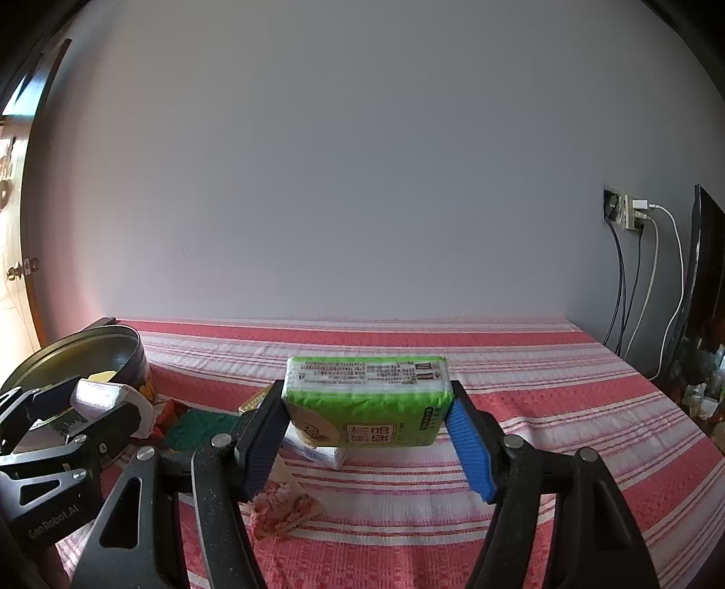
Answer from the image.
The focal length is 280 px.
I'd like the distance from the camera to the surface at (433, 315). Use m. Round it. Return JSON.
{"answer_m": 0.49}
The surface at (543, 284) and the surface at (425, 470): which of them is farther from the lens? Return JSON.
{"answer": "surface at (543, 284)"}
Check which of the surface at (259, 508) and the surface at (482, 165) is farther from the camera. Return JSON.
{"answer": "surface at (482, 165)"}
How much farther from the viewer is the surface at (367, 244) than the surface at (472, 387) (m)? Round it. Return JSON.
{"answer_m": 0.16}
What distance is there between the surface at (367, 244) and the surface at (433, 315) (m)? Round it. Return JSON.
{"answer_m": 0.17}
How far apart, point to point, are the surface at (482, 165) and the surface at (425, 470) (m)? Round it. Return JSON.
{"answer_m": 0.45}
